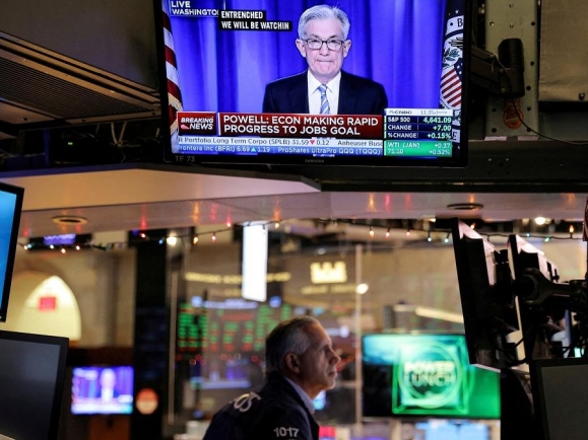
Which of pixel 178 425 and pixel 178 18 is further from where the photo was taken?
pixel 178 425

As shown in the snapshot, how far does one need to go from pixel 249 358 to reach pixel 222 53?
23.5 feet

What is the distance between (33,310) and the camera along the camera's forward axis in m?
10.5

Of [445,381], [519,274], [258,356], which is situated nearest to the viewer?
[519,274]

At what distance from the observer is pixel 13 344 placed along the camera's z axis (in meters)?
2.64

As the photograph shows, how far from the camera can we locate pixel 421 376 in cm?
820

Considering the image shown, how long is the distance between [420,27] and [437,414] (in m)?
5.02

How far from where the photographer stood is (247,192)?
218 inches

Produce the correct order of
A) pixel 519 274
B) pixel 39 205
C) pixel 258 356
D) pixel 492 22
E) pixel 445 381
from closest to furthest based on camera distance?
pixel 519 274, pixel 492 22, pixel 39 205, pixel 445 381, pixel 258 356

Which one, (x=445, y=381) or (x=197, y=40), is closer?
(x=197, y=40)

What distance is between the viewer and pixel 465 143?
3.75 metres

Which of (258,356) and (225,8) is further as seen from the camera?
(258,356)

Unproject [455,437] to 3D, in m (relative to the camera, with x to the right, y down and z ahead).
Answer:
(1.39, 1.88, 8.71)

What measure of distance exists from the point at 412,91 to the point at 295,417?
131 centimetres

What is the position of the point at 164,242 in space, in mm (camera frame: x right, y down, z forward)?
(-1200, 211, 9463)

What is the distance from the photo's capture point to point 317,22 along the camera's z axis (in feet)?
12.0

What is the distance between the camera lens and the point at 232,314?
1080 centimetres

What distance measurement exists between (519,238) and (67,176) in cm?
256

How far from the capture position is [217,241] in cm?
1103

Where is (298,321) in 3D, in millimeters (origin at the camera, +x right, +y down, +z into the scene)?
(18, 437, 4363)

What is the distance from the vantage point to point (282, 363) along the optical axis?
4.24 metres

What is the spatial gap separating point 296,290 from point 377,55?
24.8 ft

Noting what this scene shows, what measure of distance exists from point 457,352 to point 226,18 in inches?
198
